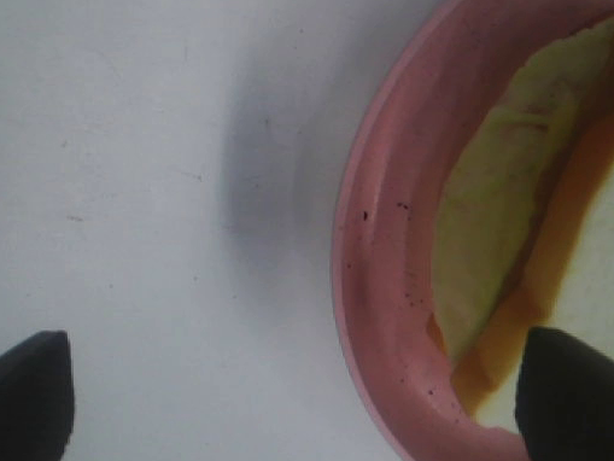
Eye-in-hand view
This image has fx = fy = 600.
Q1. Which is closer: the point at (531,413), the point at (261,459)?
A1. point at (531,413)

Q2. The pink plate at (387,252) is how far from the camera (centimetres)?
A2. 21.0

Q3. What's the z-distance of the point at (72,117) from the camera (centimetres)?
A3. 20.0

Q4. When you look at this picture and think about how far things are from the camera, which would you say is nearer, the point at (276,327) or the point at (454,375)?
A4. point at (454,375)

